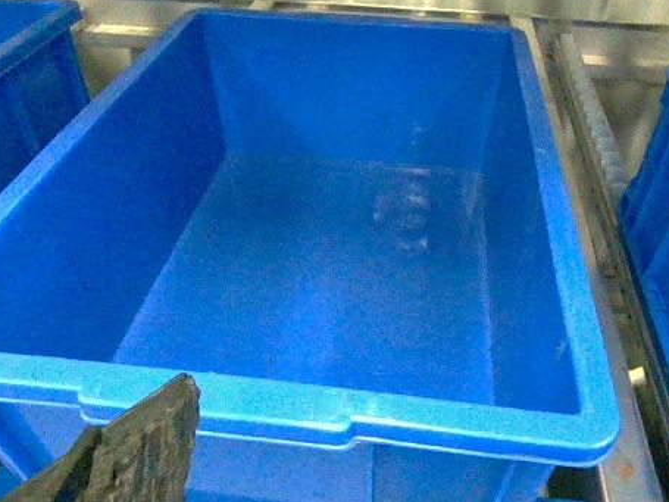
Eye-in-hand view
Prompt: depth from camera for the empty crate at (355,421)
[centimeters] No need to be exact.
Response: approx. 24 centimeters

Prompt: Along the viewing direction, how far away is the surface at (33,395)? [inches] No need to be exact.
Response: approx. 10 inches

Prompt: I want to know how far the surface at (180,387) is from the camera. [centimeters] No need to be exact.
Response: approx. 10 centimeters

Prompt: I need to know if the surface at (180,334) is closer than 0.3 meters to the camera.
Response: no

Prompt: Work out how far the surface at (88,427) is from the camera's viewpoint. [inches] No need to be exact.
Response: approx. 12 inches

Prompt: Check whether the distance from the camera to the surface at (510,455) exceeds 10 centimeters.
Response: yes

